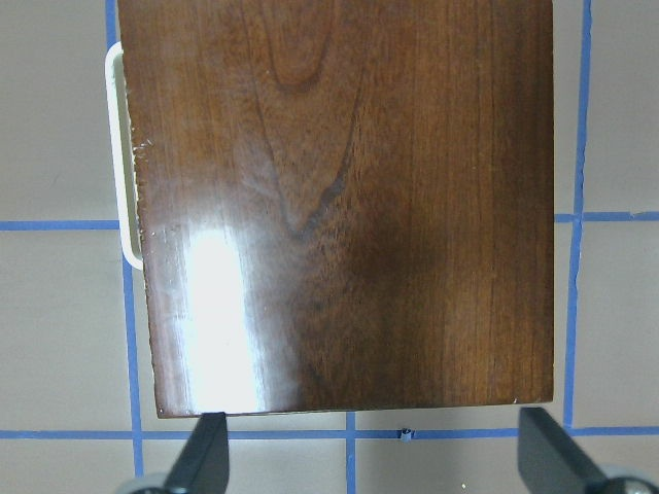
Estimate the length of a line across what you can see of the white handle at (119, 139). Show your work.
Physical span ≈ 16.7 cm
Edges: (111, 47), (132, 265)
Span in pixels = √((132 - 111)² + (265 - 47)²) = 219 px
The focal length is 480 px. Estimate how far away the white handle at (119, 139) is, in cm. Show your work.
Distance = focal length × physical span / span in pixels = 480 × 16.7 / 219 = 36.6 cm
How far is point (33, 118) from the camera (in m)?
0.508
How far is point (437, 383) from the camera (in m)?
0.314
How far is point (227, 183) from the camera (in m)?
0.297
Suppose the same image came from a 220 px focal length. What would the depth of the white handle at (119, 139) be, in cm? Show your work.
Distance = focal length × physical span / span in pixels = 220 × 16.7 / 219 = 16.8 cm
